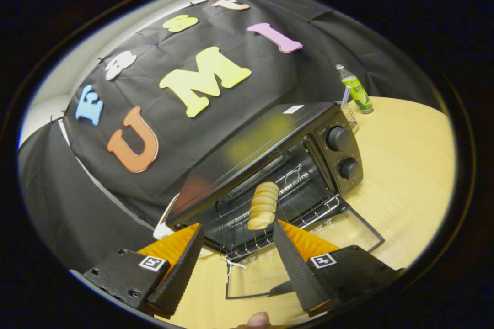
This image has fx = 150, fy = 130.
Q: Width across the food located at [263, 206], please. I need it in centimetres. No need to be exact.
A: I'd put it at 4 centimetres.
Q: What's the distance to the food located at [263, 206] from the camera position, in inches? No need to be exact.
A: It's 9 inches away.
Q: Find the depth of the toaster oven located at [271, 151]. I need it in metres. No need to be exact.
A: Roughly 0.17 metres from the viewpoint.
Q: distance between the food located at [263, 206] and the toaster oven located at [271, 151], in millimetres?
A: 112 millimetres
